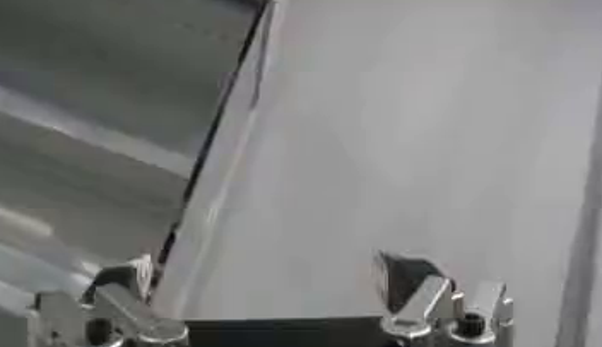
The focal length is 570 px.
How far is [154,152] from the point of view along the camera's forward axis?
3.585ft

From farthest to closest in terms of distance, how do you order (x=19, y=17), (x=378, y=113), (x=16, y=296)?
(x=378, y=113), (x=19, y=17), (x=16, y=296)

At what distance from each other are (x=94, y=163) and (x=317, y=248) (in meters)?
0.681

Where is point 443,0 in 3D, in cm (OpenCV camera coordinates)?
(47.8, -58.2, 192.9)

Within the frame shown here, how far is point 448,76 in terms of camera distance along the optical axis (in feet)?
6.102

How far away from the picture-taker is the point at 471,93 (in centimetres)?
185.6

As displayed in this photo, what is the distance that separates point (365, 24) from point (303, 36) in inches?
8.32

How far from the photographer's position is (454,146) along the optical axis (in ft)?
5.913

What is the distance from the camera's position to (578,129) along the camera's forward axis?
1.868m

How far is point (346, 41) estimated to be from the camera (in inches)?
72.53

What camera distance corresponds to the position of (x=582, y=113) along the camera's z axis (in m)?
1.881

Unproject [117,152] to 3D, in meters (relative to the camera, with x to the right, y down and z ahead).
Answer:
(-0.363, -0.041, 1.091)

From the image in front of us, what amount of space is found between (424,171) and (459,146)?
14.4 centimetres

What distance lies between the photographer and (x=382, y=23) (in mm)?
1878

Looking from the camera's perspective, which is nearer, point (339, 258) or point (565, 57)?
point (339, 258)

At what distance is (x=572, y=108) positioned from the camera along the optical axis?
6.175 feet

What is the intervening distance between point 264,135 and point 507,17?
0.930 metres

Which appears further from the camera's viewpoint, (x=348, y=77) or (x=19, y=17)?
(x=348, y=77)

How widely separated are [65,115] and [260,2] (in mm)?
457

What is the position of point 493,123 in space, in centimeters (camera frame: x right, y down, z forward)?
(60.3, -15.8, 183.8)

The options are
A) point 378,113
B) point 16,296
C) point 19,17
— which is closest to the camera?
point 16,296

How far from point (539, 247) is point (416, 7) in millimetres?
850

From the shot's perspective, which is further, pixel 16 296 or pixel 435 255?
pixel 435 255
